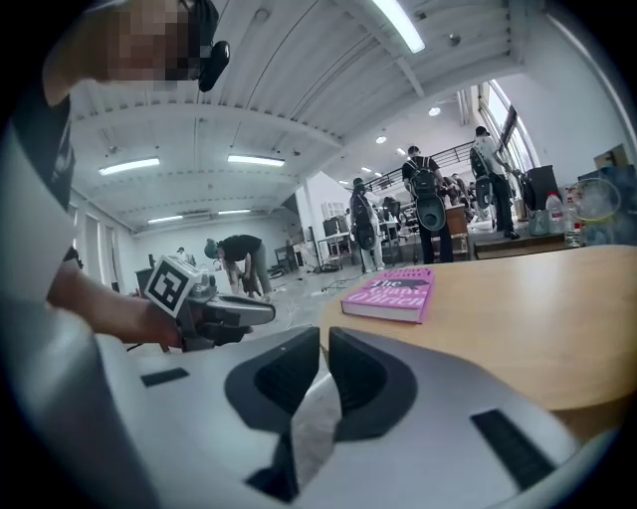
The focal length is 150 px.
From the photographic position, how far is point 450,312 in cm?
20.0

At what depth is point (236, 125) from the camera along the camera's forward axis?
6.098 feet

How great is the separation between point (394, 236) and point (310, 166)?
2950 mm

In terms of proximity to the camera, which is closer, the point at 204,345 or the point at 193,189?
the point at 204,345

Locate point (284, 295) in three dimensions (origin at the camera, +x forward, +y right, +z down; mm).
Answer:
(2180, -611, 673)

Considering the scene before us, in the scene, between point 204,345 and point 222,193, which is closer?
point 204,345

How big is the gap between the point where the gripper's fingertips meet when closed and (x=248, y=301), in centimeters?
17.8

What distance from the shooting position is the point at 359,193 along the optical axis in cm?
225.1

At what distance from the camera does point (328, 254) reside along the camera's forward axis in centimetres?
418.8

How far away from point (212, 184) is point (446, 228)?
5.16m

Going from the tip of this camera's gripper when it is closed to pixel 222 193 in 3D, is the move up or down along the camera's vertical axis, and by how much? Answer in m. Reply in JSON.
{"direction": "up", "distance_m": 1.884}

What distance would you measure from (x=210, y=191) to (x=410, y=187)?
4957mm

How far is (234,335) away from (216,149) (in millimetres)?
3552

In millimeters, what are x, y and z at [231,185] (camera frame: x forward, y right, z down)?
(3706, -2689, -1927)

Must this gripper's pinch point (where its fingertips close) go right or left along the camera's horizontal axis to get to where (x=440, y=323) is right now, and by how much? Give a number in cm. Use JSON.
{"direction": "right", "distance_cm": 18.9}

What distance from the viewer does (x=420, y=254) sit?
2.36m

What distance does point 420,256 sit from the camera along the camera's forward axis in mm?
2367

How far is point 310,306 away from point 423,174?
2073 millimetres

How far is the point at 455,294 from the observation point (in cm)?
24.5

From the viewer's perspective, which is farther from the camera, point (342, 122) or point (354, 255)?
point (354, 255)

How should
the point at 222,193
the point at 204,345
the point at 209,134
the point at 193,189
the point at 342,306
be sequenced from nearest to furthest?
the point at 204,345 → the point at 342,306 → the point at 209,134 → the point at 193,189 → the point at 222,193

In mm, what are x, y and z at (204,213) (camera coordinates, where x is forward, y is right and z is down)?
(4366, -4238, -1367)

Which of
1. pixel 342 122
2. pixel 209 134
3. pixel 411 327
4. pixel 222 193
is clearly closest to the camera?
pixel 411 327

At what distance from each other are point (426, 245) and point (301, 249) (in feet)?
10.50

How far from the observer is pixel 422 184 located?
1538mm

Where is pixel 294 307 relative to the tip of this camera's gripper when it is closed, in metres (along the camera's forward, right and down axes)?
(1.521, -0.337, 0.589)

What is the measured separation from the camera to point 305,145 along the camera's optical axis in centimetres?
293.9
